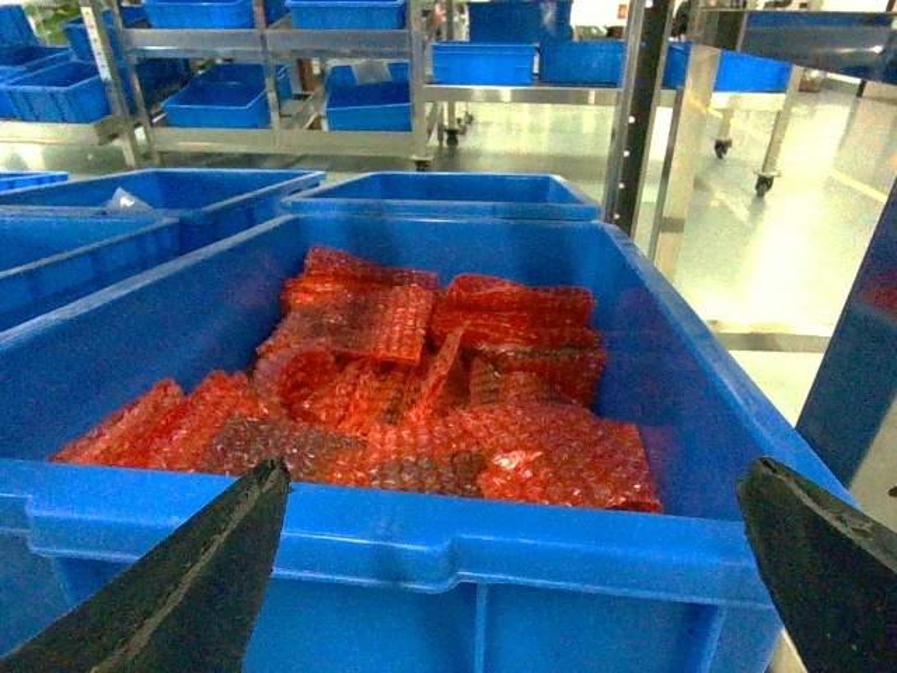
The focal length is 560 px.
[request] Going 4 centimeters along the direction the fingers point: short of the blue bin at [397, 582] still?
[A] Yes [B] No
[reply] [B]
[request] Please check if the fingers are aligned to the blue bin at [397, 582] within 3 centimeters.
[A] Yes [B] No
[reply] [B]
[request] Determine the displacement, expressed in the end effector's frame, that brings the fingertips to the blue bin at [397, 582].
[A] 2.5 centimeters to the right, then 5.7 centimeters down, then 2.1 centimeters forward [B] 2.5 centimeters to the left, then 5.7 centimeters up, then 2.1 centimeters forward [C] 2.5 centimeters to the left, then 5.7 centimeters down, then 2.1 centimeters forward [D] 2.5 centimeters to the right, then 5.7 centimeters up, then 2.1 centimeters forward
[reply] [C]
